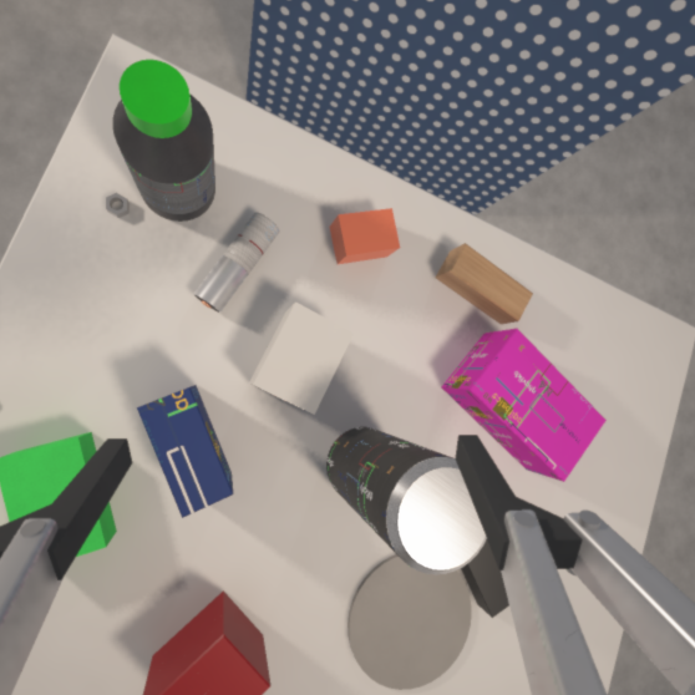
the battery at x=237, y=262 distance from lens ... 30 centimeters.
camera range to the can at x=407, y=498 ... 20 centimeters.
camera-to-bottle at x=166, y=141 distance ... 23 centimeters.
